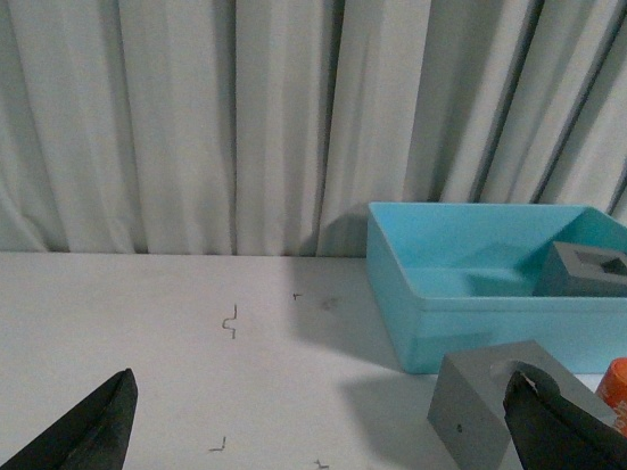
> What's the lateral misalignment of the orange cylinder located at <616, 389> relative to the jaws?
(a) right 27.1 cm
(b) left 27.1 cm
a
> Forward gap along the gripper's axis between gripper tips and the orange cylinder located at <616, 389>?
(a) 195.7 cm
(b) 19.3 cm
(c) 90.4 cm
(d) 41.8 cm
b
